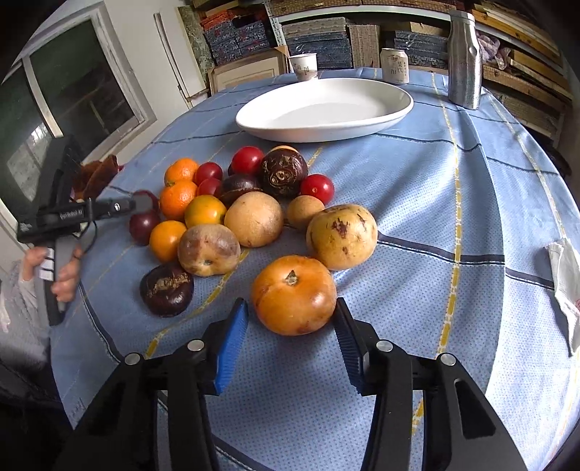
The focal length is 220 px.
Operator: If this photo were printed on thin paper, held up to a light and viewed from the back, on which side would the orange-brown fruit at pixel (184,169) be: right or left?
Robot: right
Operator: If this photo were mirrored horizontally, would the orange-brown fruit at pixel (184,169) appear to the right or left of the orange persimmon-like fruit at pixel (294,290)?
Robot: right
